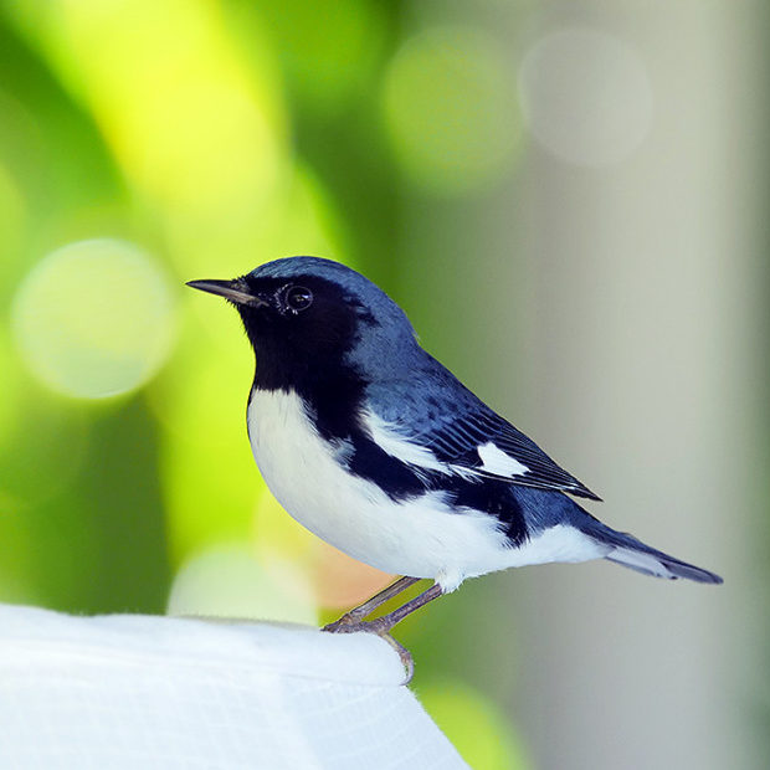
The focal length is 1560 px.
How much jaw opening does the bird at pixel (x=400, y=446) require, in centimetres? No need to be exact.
That'd be about 6 centimetres.
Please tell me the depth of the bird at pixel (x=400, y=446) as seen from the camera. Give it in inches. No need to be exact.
12 inches from the camera.
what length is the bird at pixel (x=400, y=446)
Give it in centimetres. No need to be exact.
12 centimetres.
